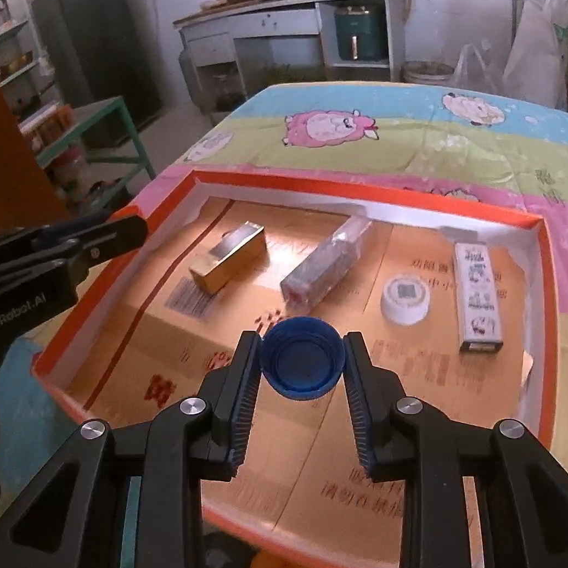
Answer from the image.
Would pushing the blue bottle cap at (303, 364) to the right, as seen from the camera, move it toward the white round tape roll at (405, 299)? yes
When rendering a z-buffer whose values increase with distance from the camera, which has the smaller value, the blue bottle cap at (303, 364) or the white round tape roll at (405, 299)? the blue bottle cap
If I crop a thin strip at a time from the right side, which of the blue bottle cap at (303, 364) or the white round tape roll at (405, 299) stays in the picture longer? the blue bottle cap
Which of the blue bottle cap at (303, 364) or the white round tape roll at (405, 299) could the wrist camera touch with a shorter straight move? the blue bottle cap
